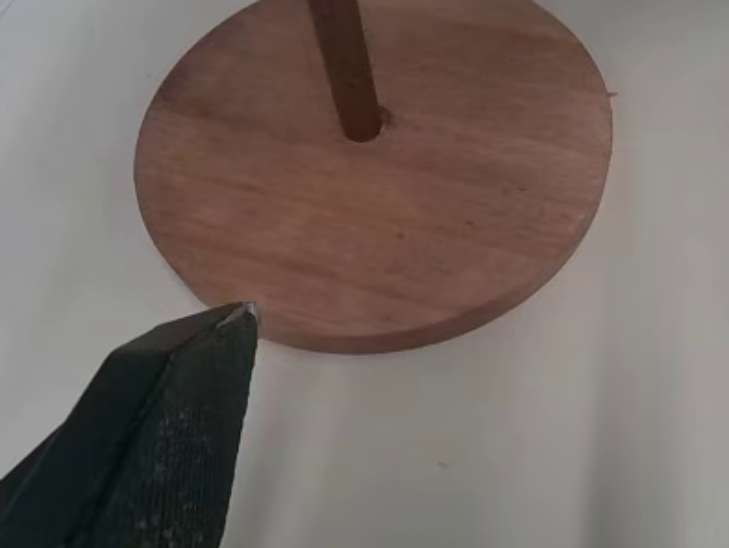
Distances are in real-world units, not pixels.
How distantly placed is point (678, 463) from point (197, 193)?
0.147m

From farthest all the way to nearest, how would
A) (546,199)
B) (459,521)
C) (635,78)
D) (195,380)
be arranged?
(635,78) → (546,199) → (459,521) → (195,380)

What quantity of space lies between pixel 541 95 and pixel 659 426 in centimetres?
10.3

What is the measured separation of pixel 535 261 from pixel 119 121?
0.147 metres

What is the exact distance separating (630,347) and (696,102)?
0.292 ft

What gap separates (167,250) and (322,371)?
0.056 metres

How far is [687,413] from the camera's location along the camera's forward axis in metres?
0.166

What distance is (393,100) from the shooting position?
8.69 inches

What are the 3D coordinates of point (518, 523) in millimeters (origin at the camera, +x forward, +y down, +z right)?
(160, 55, 34)

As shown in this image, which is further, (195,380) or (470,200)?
(470,200)

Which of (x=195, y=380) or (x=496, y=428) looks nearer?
(x=195, y=380)

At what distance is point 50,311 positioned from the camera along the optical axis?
0.213m

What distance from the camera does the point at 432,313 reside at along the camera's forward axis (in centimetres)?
18.2

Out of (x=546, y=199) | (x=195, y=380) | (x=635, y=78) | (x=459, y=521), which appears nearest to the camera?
(x=195, y=380)

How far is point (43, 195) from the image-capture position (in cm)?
23.7

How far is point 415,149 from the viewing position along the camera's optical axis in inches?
8.27

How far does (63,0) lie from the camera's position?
289 mm

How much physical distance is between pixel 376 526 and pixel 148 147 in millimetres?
132

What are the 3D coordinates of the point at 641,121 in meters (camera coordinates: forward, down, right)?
(0.215, -0.047, 0.085)

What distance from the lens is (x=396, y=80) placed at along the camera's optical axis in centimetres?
22.5

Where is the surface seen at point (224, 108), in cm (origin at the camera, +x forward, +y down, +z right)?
(23.1, -5.1, -4.2)

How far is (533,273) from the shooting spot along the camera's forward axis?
0.183 metres

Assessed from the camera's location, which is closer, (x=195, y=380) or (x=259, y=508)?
(x=195, y=380)
